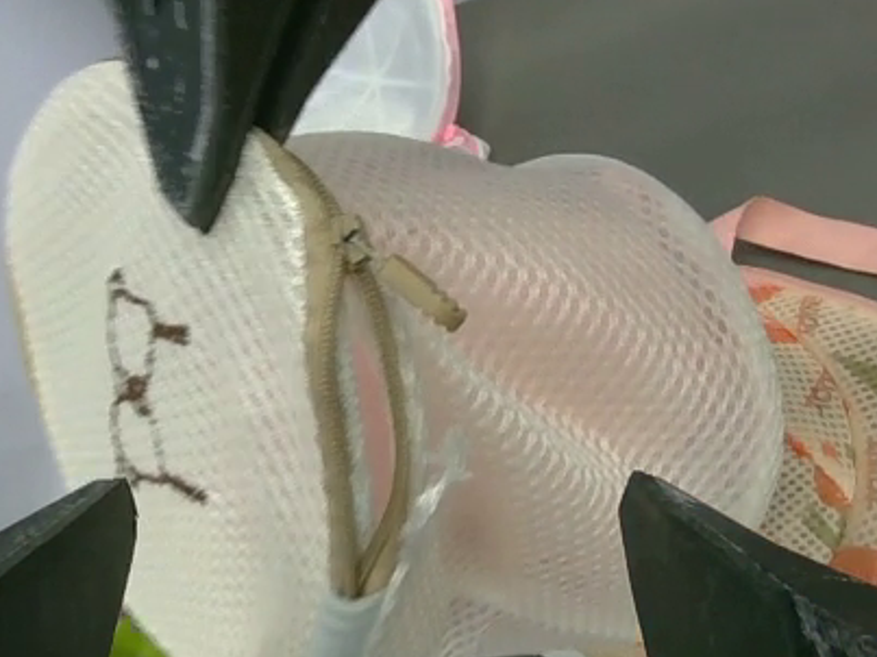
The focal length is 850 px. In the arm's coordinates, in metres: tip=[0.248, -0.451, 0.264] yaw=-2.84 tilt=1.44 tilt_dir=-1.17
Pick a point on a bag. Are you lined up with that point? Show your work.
Bag: pixel (379, 477)
Going straight down, the gripper lands at: (406, 516)
Error right in the picture ≈ -0.001 m
Error up in the picture ≈ 0.004 m
Picture right, in the arm's axes = (cos(yaw), sin(yaw)) = (cos(-2.84), sin(-2.84)) = (-0.955, -0.297)
Picture up, in the arm's axes = (-sin(yaw), cos(yaw)) = (0.297, -0.955)
Move = error right * picture right + error up * picture up = -0.001 * (-0.955, -0.297) + 0.004 * (0.297, -0.955) = (0.002, -0.004) m
New position = tip + move = (0.248, -0.451) + (0.002, -0.004) = (0.250, -0.455) m
Length of the move = sqrt(0.002^2 + (-0.004)^2) = 0.004 m
Lined up (within 0.02 m)? 0.004 < 0.02, so yes
